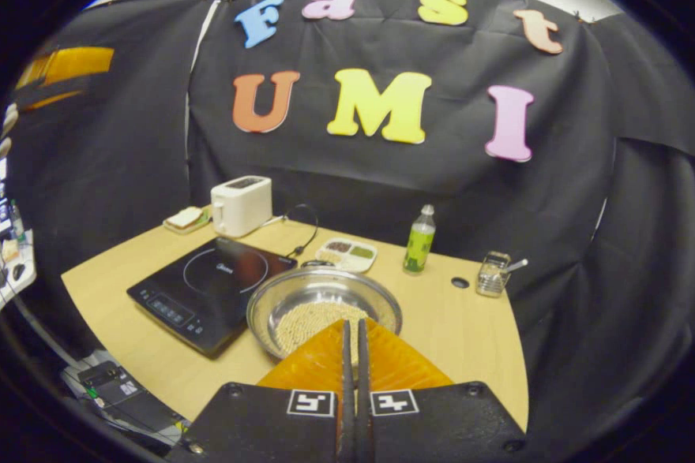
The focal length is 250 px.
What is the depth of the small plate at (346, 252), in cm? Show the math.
Real size ≈ 15.7 cm
Edge pixels: (320, 248), (373, 261)
Apparent size = sqrt((373 - 320)^2 + (261 - 248)^2) = 55 px
Depth = focal length * real size / apparent size = 250 * 15.7 / 55 = 71.4 cm
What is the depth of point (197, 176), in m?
1.047
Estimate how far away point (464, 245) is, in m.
0.870
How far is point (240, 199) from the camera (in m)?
0.699
